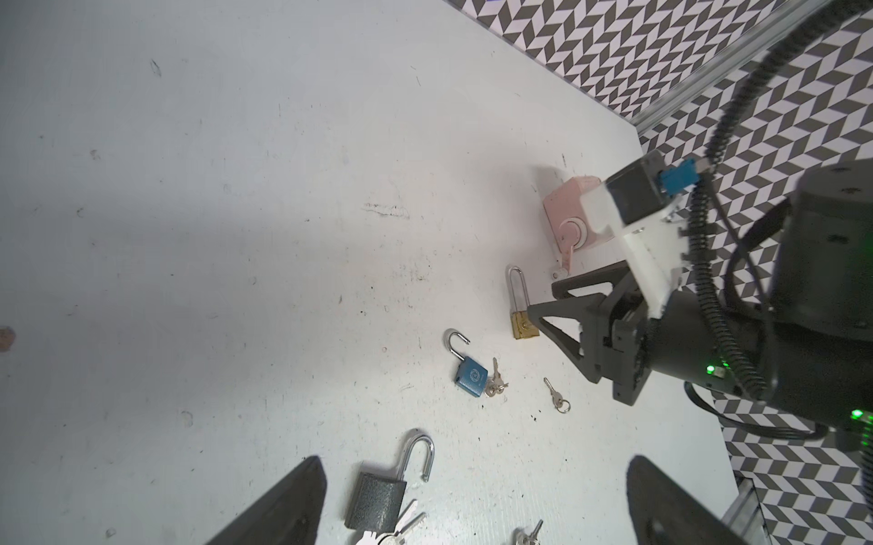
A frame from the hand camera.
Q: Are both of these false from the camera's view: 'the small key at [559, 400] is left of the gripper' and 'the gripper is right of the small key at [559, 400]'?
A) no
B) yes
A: B
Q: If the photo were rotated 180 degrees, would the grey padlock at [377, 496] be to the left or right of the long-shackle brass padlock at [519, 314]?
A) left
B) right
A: B
